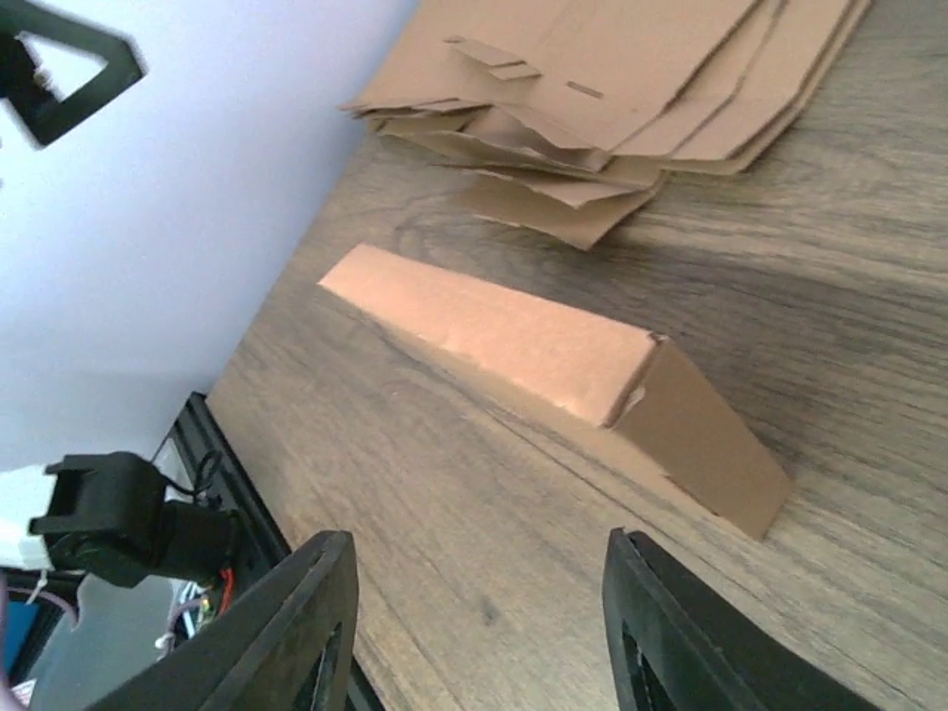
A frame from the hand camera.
1. Camera view: the shallow brown cardboard box at (600, 381) left or right of the gripper?
right
2. 5 in forward along the gripper axis — would that still leave it short of the shallow brown cardboard box at (600, 381)? Return a boolean.
false
